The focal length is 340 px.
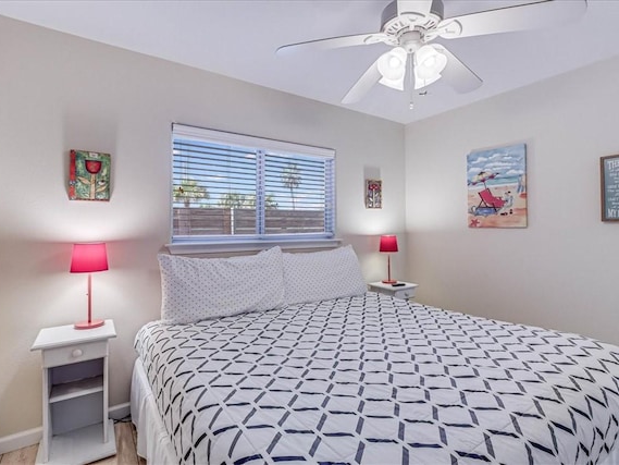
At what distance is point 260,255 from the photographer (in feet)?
8.43

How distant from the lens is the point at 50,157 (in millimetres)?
2085

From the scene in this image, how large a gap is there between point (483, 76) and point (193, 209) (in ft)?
8.37

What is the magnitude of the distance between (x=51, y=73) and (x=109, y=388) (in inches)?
80.2

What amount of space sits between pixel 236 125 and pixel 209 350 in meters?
1.84

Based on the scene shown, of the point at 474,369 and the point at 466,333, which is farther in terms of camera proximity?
the point at 466,333

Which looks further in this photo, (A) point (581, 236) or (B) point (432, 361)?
(A) point (581, 236)

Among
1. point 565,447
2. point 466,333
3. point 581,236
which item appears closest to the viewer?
point 565,447

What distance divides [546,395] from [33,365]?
2633mm

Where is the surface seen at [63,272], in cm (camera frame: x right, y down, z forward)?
(-153, 25, 211)

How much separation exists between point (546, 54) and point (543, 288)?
1.78m

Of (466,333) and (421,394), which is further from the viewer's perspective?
(466,333)

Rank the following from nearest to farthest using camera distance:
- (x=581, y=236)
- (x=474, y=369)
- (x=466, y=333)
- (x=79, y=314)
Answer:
(x=474, y=369) → (x=466, y=333) → (x=79, y=314) → (x=581, y=236)

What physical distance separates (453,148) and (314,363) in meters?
2.82

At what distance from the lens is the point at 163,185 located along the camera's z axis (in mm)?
2462

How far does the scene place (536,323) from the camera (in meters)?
2.80

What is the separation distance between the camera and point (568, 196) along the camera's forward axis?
2.61m

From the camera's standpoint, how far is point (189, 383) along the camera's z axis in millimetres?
1326

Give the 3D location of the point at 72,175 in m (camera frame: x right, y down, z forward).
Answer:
(-1.48, -0.35, 2.12)

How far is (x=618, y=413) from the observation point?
1.24 meters

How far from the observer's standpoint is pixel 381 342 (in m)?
1.72

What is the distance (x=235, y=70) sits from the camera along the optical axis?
2.61 m

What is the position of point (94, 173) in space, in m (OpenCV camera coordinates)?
(-1.39, -0.38, 2.19)
